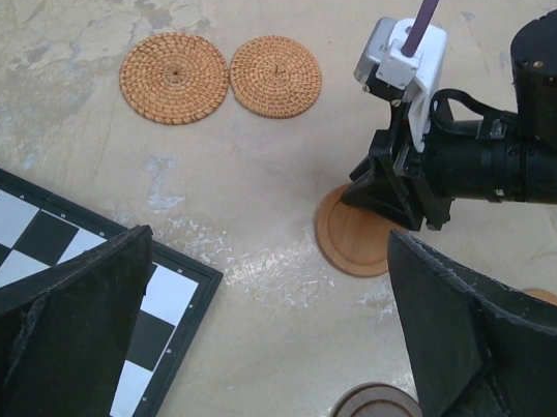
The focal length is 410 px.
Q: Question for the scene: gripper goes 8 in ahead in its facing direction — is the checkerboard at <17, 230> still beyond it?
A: No
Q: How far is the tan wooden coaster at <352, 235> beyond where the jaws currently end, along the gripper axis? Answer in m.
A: 0.126 m ahead.
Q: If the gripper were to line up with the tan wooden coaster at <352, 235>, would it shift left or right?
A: It's right for the tan wooden coaster at <352, 235>.
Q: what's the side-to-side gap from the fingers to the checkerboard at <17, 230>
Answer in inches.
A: 8.2 in left.
